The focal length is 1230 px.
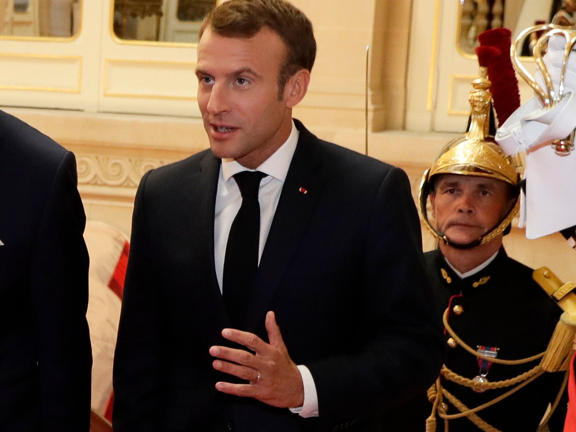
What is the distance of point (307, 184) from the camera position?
2114 millimetres

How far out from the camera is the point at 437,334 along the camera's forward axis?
215 centimetres

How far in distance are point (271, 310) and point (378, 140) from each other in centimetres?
324

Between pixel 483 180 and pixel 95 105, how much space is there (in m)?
3.48

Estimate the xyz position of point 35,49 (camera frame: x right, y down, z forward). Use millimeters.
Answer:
(-1231, -814, 6019)

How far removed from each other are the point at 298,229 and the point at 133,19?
405 centimetres

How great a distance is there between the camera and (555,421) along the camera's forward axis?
2877 mm

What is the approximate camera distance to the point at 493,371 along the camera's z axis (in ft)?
9.13

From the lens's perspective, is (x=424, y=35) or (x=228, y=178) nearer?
(x=228, y=178)

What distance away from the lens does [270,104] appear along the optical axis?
208cm

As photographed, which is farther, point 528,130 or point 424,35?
point 424,35

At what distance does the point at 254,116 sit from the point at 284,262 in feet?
0.82

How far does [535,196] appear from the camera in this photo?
79.3 inches

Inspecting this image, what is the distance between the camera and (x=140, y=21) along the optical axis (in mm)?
5931

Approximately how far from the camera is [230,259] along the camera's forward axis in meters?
2.11

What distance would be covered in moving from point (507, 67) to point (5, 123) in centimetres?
93

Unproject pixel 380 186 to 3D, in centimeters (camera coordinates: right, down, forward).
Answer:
(16, -5, 213)

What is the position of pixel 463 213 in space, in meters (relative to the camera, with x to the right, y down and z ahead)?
(0.40, 0.00, 2.78)

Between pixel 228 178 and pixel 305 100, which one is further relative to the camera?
pixel 305 100

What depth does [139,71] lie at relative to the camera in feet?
19.3

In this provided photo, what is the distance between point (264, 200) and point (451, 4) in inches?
137
